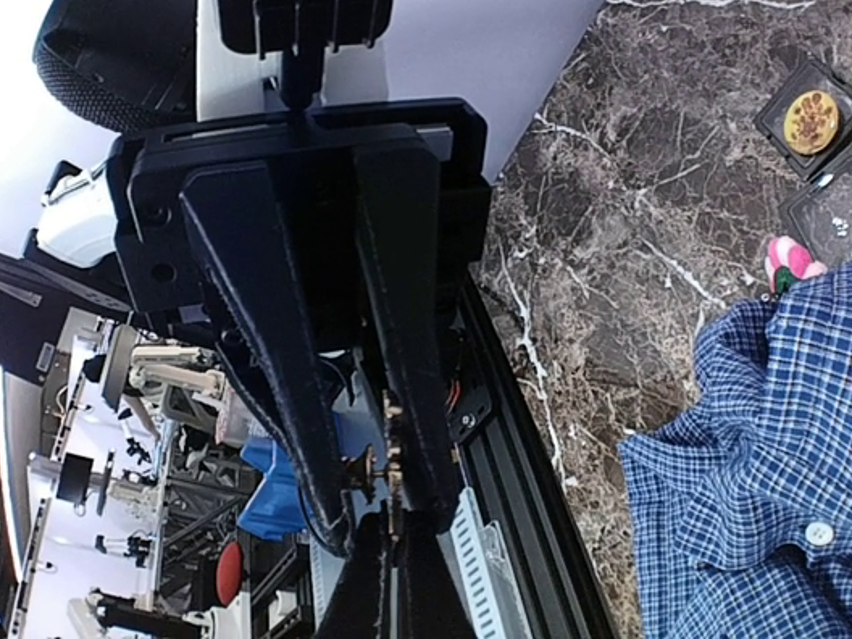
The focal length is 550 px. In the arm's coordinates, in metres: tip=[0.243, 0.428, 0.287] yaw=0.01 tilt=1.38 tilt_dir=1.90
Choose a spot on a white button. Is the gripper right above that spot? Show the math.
White button: at (814, 533)
Spot straight below the gripper: (795, 541)
Error right in the picture ≈ 0.010 m
Error up in the picture ≈ -0.001 m
Picture right, in the arm's axes = (cos(yaw), sin(yaw)) = (cos(0.01), sin(0.01)) = (1.000, 0.010)
Picture up, in the arm's axes = (-sin(yaw), cos(yaw)) = (-0.010, 1.000)
Move = error right × picture right + error up × picture up = 0.010 × (1.000, 0.010) + (-0.001) × (-0.010, 1.000) = (0.010, -0.001) m
Target = tip + move = (0.243, 0.428) + (0.010, -0.001) = (0.253, 0.427) m
Length of the move = √(0.010² + (-0.001)²) = 0.010 m
Lined up (within 0.02 m)? 0.010 < 0.02, so yes
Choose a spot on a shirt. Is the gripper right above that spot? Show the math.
Shirt: at (776, 501)
Spot straight below the gripper: (795, 541)
Error right in the picture ≈ 0.013 m, ignoring height (the point only appears left of the landing spot because of the viewpoint)
Error up in the picture ≈ 0.012 m
Picture right, in the arm's axes = (cos(yaw), sin(yaw)) = (cos(0.01), sin(0.01)) = (1.000, 0.010)
Picture up, in the arm's axes = (-sin(yaw), cos(yaw)) = (-0.010, 1.000)
Move = error right × picture right + error up × picture up = 0.013 × (1.000, 0.010) + 0.012 × (-0.010, 1.000) = (0.013, 0.012) m
Target = tip + move = (0.243, 0.428) + (0.013, 0.012) = (0.256, 0.440) m
Length of the move = √(0.013² + 0.012²) = 0.018 m
Lined up (within 0.02 m)? 0.018 < 0.02, so yes
